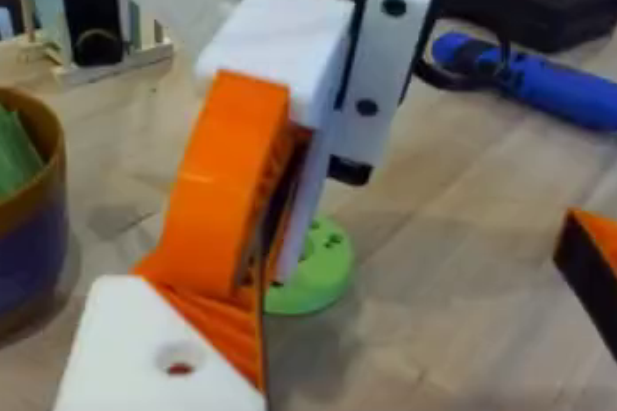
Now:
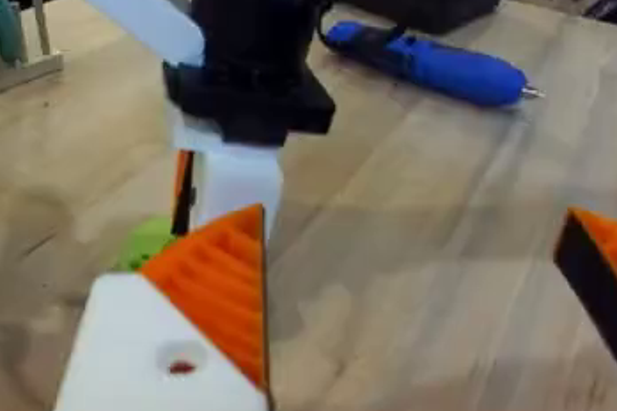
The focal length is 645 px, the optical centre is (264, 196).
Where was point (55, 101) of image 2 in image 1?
[163, 88]
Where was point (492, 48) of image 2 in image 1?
[605, 71]
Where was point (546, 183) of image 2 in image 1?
out of view
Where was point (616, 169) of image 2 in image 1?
out of view
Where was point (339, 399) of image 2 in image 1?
[418, 404]
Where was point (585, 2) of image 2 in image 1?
out of view
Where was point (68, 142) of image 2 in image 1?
[172, 127]
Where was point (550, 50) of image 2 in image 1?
out of view
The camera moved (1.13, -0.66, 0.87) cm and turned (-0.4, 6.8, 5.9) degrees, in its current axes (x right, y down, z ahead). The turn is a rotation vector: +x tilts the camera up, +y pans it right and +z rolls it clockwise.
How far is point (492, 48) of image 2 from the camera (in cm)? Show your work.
Match in image 1: (605, 71)
Lens distortion: small
With the camera's turn undone = (605, 71) rotated by (0.4, -6.8, -5.9) degrees = (499, 44)
Disparity in x = 499 - 492 = 7 px, too small to triangulate
Depth ≈ 75.3 cm
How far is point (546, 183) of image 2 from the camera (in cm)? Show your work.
Match in image 1: out of view, so can't triangulate
Depth ≈ 52.9 cm
